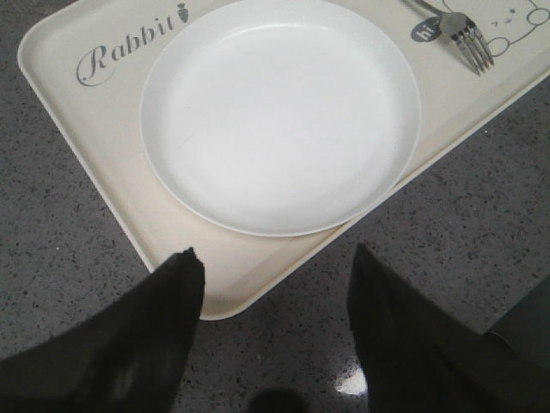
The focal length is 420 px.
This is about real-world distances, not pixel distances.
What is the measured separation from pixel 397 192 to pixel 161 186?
0.505 ft

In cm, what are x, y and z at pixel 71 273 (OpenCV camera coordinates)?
(-12.4, 5.2, 25.9)

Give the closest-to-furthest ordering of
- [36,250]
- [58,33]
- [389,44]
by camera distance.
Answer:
1. [36,250]
2. [389,44]
3. [58,33]

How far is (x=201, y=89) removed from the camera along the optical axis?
305 mm

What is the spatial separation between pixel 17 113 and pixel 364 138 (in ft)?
0.813

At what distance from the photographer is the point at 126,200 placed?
0.275 metres

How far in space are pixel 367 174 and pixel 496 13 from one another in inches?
6.73

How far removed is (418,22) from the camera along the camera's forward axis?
32.3 cm

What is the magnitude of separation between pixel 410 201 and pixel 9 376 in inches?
9.49

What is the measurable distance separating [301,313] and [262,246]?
0.046 metres

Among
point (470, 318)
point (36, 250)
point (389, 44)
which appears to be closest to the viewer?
point (470, 318)

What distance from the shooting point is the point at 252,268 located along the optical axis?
25.5 centimetres

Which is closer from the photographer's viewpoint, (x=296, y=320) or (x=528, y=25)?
(x=296, y=320)

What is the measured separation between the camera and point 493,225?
0.261 m

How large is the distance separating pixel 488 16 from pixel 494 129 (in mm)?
98

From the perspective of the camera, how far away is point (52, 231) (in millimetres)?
270

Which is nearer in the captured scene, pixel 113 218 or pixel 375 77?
pixel 113 218

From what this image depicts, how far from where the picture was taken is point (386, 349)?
9.4cm

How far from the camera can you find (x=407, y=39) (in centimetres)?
31.7

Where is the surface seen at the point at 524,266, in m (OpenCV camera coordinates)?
(0.147, 0.046, 0.251)

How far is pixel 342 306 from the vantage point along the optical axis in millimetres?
245

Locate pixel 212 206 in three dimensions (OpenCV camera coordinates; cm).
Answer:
(-4.0, 1.2, 26.8)
